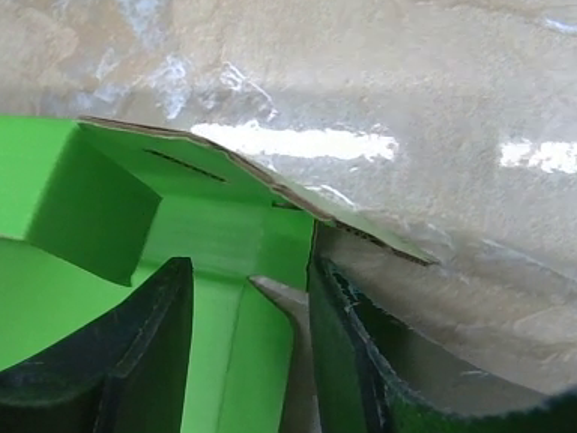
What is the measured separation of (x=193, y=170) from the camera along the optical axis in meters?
0.13

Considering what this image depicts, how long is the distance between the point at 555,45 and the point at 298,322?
0.313 ft

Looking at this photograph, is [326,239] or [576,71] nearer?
[576,71]

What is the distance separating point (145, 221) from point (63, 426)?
8.0cm

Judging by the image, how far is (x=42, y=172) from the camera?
0.329 feet

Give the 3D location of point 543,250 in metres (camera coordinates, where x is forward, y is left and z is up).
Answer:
(0.141, -0.059, -0.008)

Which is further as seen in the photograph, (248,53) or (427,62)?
(248,53)

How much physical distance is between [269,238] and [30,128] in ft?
0.23

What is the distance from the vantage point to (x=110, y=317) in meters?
0.10

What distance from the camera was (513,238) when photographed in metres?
0.14

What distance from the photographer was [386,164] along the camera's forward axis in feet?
0.52

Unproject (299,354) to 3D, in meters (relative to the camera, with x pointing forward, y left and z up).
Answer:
(0.166, -0.003, -0.038)

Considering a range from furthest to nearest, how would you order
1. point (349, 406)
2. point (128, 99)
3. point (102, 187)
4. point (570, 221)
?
1. point (128, 99)
2. point (570, 221)
3. point (102, 187)
4. point (349, 406)

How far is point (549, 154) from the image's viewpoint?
0.14m

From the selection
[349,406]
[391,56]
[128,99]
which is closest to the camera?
[349,406]

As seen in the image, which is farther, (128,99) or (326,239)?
(128,99)

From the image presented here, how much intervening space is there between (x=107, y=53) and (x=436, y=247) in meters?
0.13

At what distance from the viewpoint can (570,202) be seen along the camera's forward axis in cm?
13.9

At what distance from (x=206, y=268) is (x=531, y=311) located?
0.08m

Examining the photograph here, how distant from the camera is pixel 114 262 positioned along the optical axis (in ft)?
0.40

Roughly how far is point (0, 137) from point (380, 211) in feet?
0.31

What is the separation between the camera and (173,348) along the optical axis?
0.365 feet

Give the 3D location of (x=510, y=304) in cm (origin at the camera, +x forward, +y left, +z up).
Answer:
(14.3, -5.2, -2.1)
